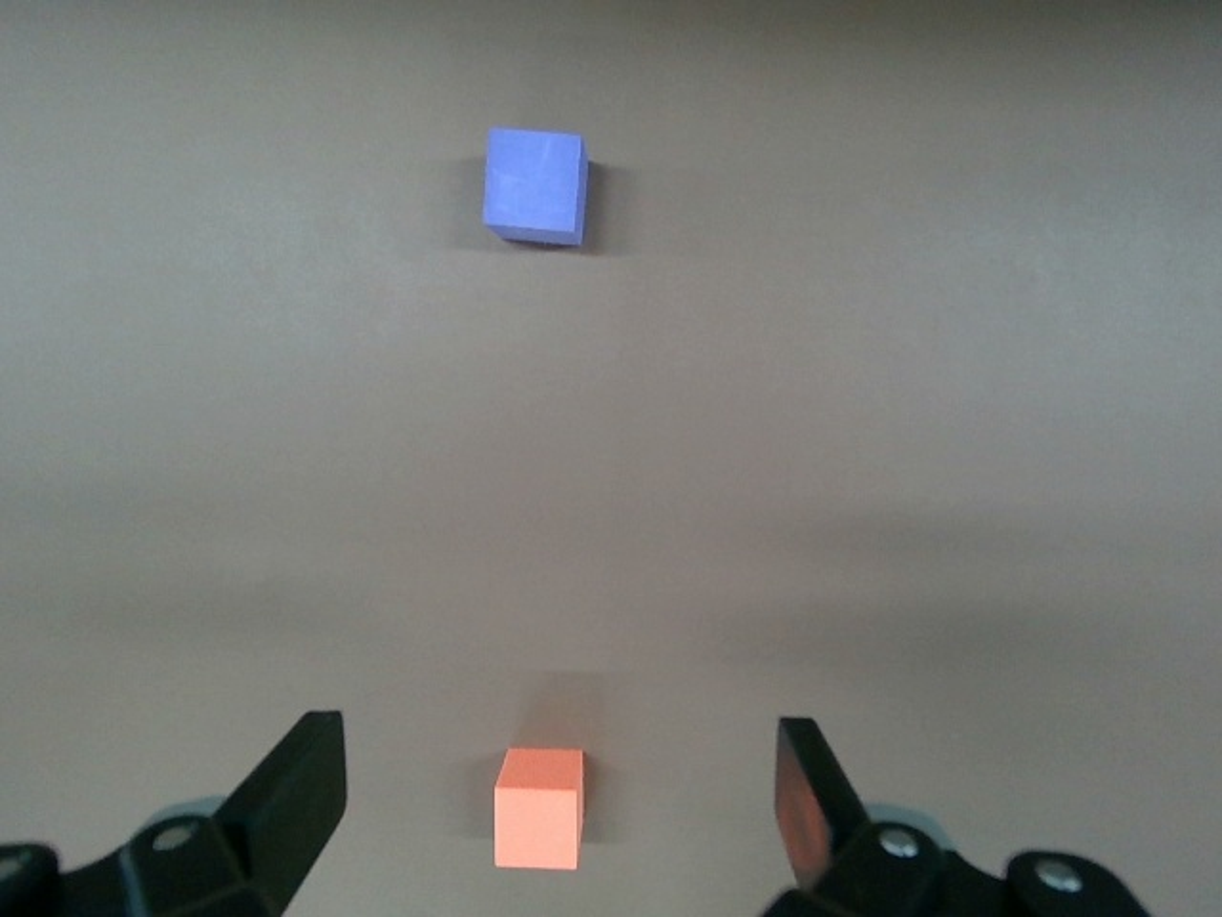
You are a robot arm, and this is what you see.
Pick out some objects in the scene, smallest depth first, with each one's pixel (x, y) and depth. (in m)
blue cube: [535, 182], 0.467 m
orange cube: [539, 793], 0.534 m

